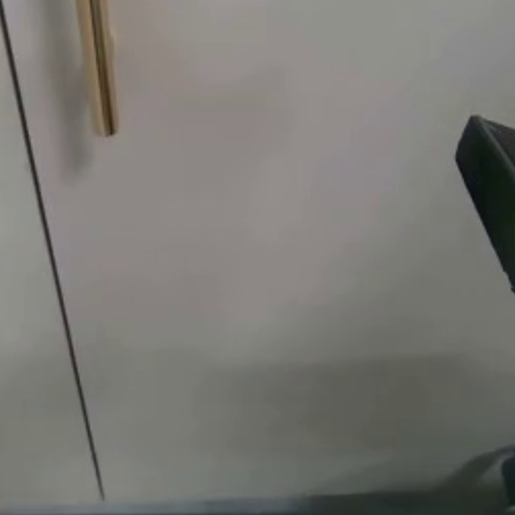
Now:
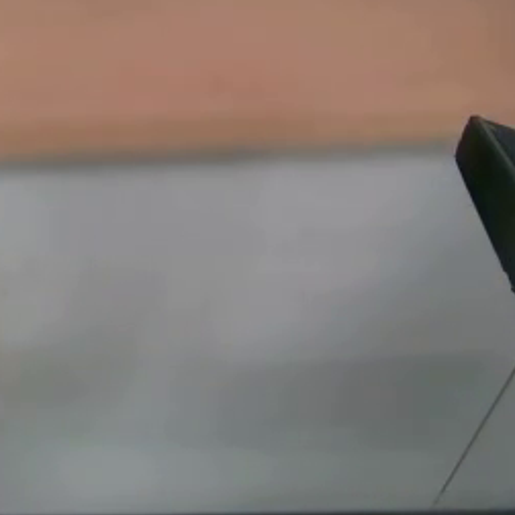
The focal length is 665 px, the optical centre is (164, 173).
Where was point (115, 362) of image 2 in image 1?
[362, 19]
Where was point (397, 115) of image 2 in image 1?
out of view
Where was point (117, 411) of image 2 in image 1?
[323, 153]
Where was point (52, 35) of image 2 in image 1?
out of view
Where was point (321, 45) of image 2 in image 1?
out of view
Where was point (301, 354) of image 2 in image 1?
out of view
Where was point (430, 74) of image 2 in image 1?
out of view
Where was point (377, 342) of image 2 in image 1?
out of view
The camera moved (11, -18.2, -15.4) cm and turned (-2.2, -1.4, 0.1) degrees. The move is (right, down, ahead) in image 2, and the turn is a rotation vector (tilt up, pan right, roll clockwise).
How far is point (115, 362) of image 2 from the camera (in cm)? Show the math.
Match in image 1: (362, 19)
Lens distortion: small
Corrected for the turn = (362, 19) rotated by (2.2, 1.4, -0.1) degrees = (382, -10)
Shift in y = -10 - 362 = -372 px
Pixels from centre = -10 - 173 = -183 px
Depth = (focal length * move down - pixels from centre * move ahead) / shift = (665 * (-18.2) - (-183) * (-15.4)) / (-372) = (-12103 - 2818.2) / (-372) = -14921.2 / (-372) = 40.1 cm
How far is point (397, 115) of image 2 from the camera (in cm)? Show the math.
Match in image 1: out of view, so can't triangulate
Estimated depth ≈ 26.2 cm
